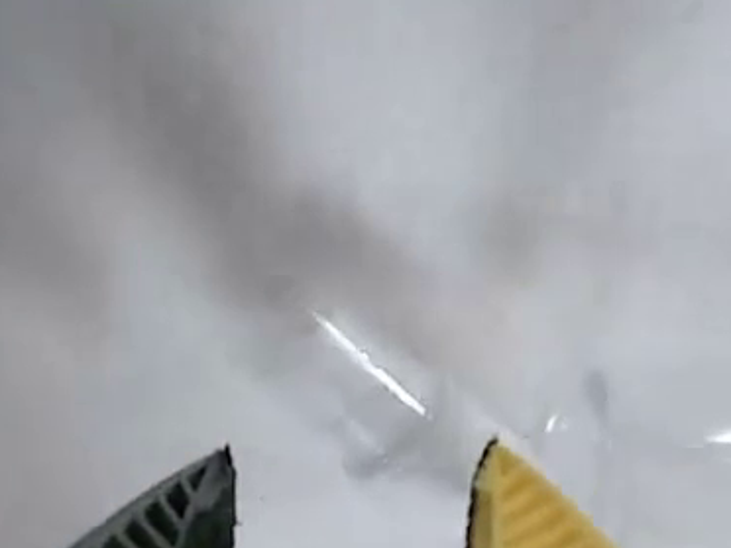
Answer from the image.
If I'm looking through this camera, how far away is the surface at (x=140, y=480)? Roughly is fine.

15 centimeters

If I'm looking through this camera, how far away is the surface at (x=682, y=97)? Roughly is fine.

13 centimeters

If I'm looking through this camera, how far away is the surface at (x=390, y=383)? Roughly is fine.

14 centimeters

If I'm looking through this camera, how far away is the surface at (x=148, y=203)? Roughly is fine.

13 centimeters

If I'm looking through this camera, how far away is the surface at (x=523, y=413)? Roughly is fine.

15 centimeters

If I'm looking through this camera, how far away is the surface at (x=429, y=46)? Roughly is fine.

12 centimeters

